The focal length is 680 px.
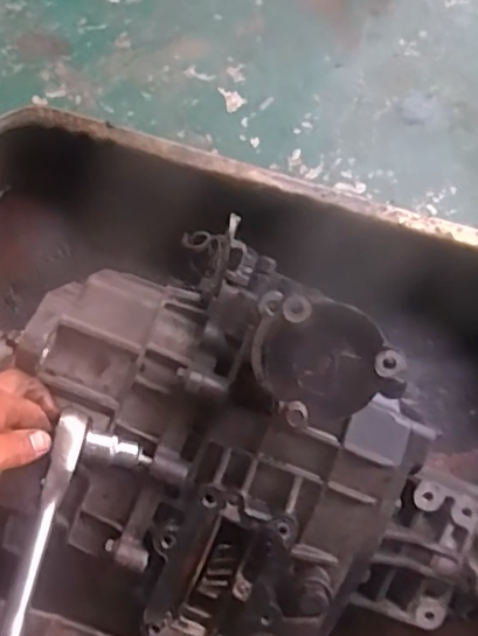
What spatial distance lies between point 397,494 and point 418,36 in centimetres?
56.1

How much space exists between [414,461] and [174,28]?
0.553m

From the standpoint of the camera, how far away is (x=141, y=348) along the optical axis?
47.7 centimetres

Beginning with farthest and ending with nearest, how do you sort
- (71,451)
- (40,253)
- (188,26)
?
(188,26) > (40,253) > (71,451)

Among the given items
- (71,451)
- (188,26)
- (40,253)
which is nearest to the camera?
(71,451)

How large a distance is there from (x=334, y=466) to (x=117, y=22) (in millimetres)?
565

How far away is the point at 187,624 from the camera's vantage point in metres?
0.493

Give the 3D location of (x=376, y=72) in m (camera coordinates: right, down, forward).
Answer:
(0.152, -0.282, 0.799)

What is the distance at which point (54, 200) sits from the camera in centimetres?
66.3

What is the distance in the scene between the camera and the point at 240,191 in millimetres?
648

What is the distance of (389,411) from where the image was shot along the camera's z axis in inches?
20.10

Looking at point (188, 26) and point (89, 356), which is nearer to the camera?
point (89, 356)

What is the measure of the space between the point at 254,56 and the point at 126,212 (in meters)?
0.261

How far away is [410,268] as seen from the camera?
2.221 feet

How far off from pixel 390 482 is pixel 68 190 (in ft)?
1.307

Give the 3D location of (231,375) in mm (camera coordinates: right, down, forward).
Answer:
(-8, 39, 474)

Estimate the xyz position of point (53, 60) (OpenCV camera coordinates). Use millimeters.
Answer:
(-213, -294, 738)

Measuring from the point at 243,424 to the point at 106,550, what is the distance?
0.132 meters

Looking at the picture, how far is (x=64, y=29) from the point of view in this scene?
75.3cm

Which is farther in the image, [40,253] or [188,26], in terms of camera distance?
[188,26]

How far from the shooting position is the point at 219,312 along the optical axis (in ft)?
1.591

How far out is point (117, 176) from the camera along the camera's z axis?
652mm
